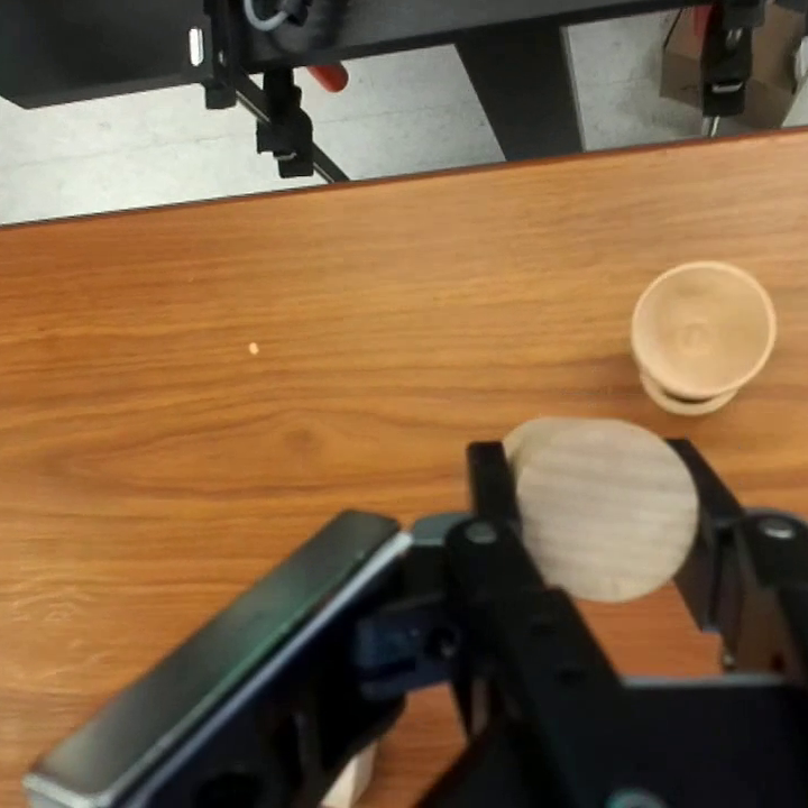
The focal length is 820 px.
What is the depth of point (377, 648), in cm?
11.7
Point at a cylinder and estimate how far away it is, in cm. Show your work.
Position in the image: (608, 514)
Endpoints: (588, 418), (629, 601)
Apparent size = √((629 − 588)² + (601 − 418)²) = 188 px
Real size ≈ 3.1 cm
Distance = focal length × real size ÷ apparent size = 820 × 3.1 ÷ 188 = 13.5 cm
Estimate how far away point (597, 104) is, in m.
1.112
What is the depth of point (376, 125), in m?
1.184
